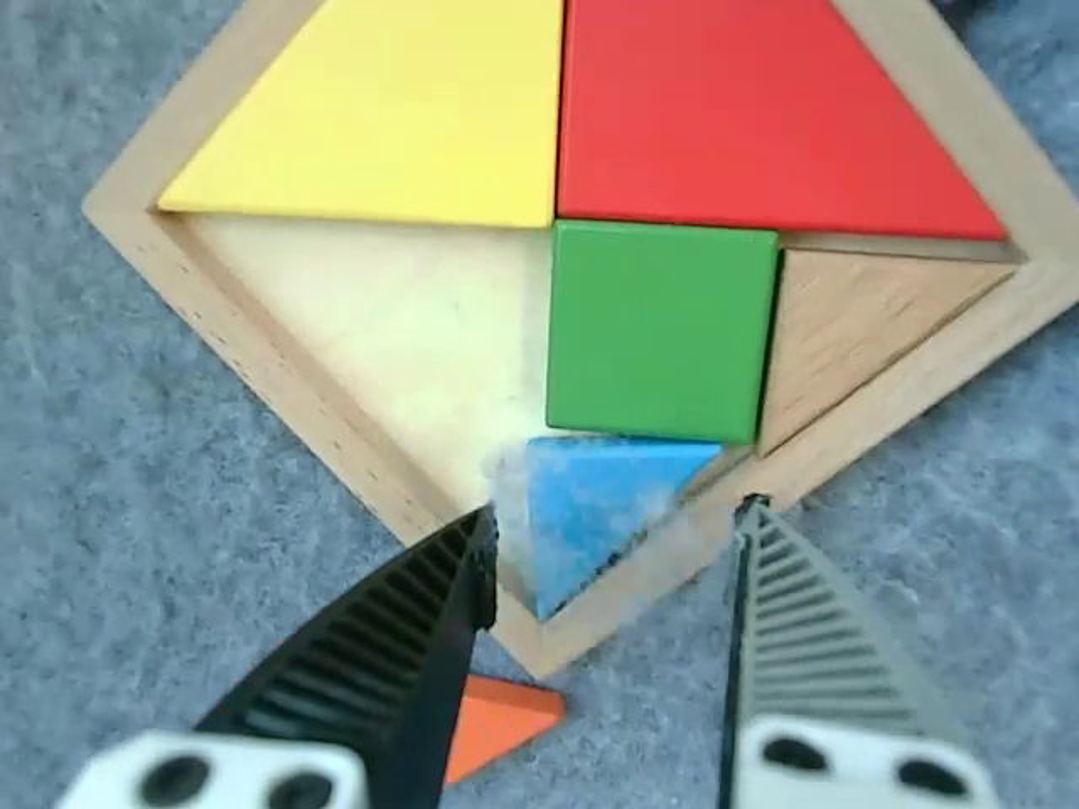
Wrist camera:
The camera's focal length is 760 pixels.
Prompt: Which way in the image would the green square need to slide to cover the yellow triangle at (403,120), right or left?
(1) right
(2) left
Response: (2) left

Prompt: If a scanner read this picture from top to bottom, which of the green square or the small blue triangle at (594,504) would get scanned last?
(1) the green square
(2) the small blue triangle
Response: (2) the small blue triangle

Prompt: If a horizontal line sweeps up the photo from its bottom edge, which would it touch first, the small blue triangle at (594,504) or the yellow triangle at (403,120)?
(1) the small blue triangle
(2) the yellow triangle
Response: (1) the small blue triangle

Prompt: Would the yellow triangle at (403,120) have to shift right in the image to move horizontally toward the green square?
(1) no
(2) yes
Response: (2) yes

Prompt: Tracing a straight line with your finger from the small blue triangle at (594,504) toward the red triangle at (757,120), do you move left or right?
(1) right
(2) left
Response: (1) right

